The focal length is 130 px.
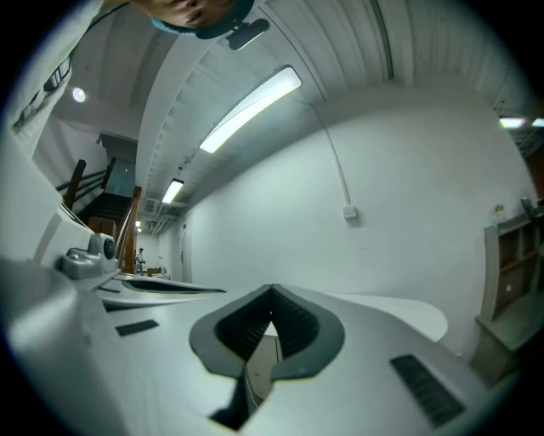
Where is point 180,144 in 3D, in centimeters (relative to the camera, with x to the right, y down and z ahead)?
(-133.4, -109.8, 142.7)

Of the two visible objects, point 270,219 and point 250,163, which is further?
point 250,163

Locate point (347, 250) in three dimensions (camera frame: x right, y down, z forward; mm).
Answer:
(527, 212, 846)

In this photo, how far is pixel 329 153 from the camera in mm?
1001

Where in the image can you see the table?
(399, 310)

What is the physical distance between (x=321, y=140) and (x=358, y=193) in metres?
0.617

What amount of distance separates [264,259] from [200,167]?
197.0 centimetres

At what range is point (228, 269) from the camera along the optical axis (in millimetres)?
1644

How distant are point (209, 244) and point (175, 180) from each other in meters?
1.207

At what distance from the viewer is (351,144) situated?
889 mm

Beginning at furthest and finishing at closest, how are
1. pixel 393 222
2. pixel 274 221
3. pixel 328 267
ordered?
pixel 274 221, pixel 328 267, pixel 393 222

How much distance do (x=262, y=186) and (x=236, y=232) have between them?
0.665 m

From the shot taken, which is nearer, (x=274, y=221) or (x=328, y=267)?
(x=328, y=267)

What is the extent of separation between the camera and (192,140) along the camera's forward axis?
4.645 feet

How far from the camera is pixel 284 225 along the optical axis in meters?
1.195

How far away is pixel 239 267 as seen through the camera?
59.34 inches

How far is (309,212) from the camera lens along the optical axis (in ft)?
3.473

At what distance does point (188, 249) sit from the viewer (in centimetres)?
264.0
